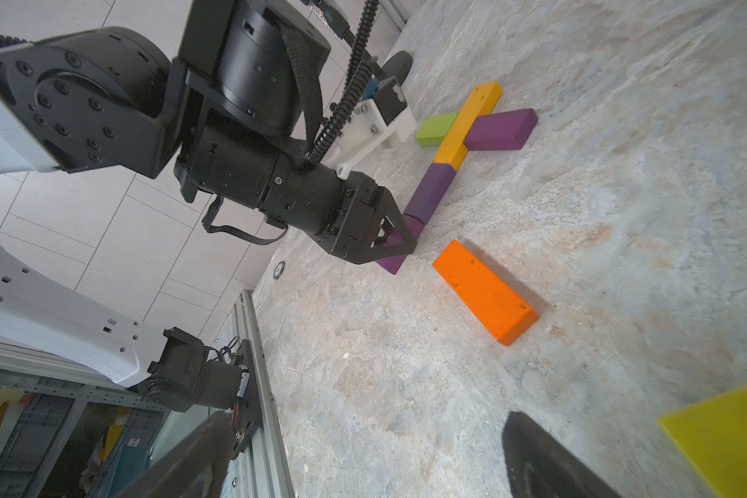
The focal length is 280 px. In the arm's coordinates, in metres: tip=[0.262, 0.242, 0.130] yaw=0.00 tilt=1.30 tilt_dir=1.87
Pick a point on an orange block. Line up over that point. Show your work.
Orange block: pixel (505, 313)
Spot straight below the gripper: (519, 464)
Error right in the image ~ 0.023 m, after correcting for the viewing angle (in raw pixels, the point is left of the landing spot)
Error up in the image ~ 0.073 m
Image right, in the arm's axes = (cos(yaw), sin(yaw)) = (cos(0.00), sin(0.00)) = (1.000, 0.000)
Image up, in the arm's axes = (-sin(yaw), cos(yaw)) = (0.000, 1.000)
Move = error right * image right + error up * image up = 0.023 * (1.000, 0.000) + 0.073 * (0.000, 1.000) = (0.023, 0.073) m
New position = tip + move = (0.262, 0.242) + (0.023, 0.073) = (0.285, 0.315) m
Length of the move = sqrt(0.023**2 + 0.073**2) = 0.077 m
Lined up to begin with (within 0.02 m)? 0.077 >= 0.02, so no
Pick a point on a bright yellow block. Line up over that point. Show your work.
Bright yellow block: pixel (483, 99)
Spot straight below the gripper: (519, 464)
Error right in the image ~ 0.074 m, after correcting for the viewing angle (in raw pixels, the point is left of the landing spot)
Error up in the image ~ 0.289 m
Image right, in the arm's axes = (cos(yaw), sin(yaw)) = (cos(0.00), sin(0.00)) = (1.000, 0.000)
Image up, in the arm's axes = (-sin(yaw), cos(yaw)) = (0.000, 1.000)
Move = error right * image right + error up * image up = 0.074 * (1.000, 0.000) + 0.289 * (0.000, 1.000) = (0.074, 0.289) m
New position = tip + move = (0.262, 0.242) + (0.074, 0.289) = (0.336, 0.531) m
Length of the move = sqrt(0.074**2 + 0.289**2) = 0.298 m
Lined up to begin with (within 0.02 m)? 0.298 >= 0.02, so no
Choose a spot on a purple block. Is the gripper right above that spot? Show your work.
Purple block: pixel (438, 177)
Spot straight below the gripper: (519, 464)
Error right in the image ~ 0.005 m, after correcting for the viewing angle (in raw pixels, the point is left of the landing spot)
Error up in the image ~ 0.233 m
Image right, in the arm's axes = (cos(yaw), sin(yaw)) = (cos(0.00), sin(0.00)) = (1.000, 0.000)
Image up, in the arm's axes = (-sin(yaw), cos(yaw)) = (0.000, 1.000)
Move = error right * image right + error up * image up = 0.005 * (1.000, 0.000) + 0.233 * (0.000, 1.000) = (0.005, 0.233) m
New position = tip + move = (0.262, 0.242) + (0.005, 0.233) = (0.267, 0.475) m
Length of the move = sqrt(0.005**2 + 0.233**2) = 0.233 m
Lined up (within 0.02 m)? 0.233 >= 0.02, so no
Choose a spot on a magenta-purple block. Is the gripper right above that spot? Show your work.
Magenta-purple block: pixel (499, 132)
Spot straight below the gripper: (519, 464)
Error right in the image ~ 0.072 m, after correcting for the viewing angle (in raw pixels, the point is left of the landing spot)
Error up in the image ~ 0.228 m
Image right, in the arm's axes = (cos(yaw), sin(yaw)) = (cos(0.00), sin(0.00)) = (1.000, 0.000)
Image up, in the arm's axes = (-sin(yaw), cos(yaw)) = (0.000, 1.000)
Move = error right * image right + error up * image up = 0.072 * (1.000, 0.000) + 0.228 * (0.000, 1.000) = (0.072, 0.228) m
New position = tip + move = (0.262, 0.242) + (0.072, 0.228) = (0.334, 0.470) m
Length of the move = sqrt(0.072**2 + 0.228**2) = 0.239 m
Lined up (within 0.02 m)? 0.239 >= 0.02, so no
